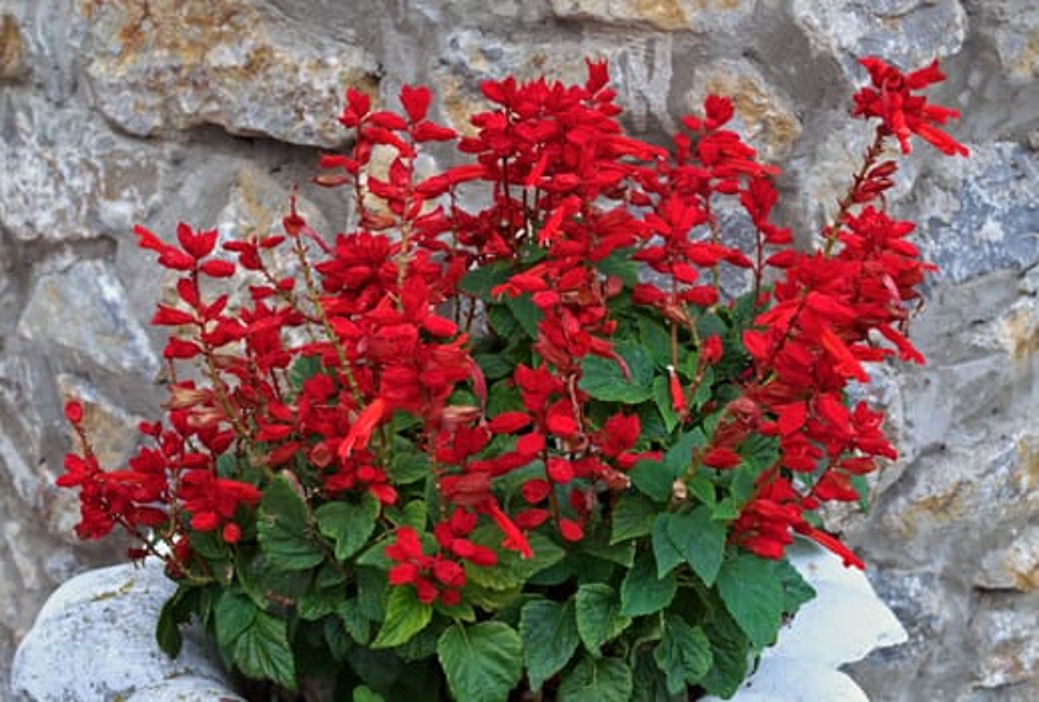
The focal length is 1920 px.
Query: In terms of distance from the camera, does pixel column 43, row 117 exceed the green leaf at column 753, row 596?
(a) Yes
(b) No
Result: a
Query: Has the dark green leaf at column 287, row 528 got more than 3 metres of space between it and the camera?
(a) No
(b) Yes
Result: a
Query: Need depth of pixel column 971, row 193 from the camera.
(a) 1.71 metres
(b) 3.15 metres
(c) 0.93 metres
Result: a
Query: Depth to pixel column 879, row 291, please.
(a) 3.38 metres
(b) 5.66 metres
(c) 2.02 metres
(d) 1.21 metres
Result: d
Query: What depth would a depth sensor at the camera report for pixel column 271, row 103?
(a) 2.62 metres
(b) 1.68 metres
Result: b
Query: I'd like to know the distance between the green leaf at column 753, row 596 and the dark green leaf at column 287, row 528.
(a) 0.20 metres
(b) 0.30 metres
Result: b
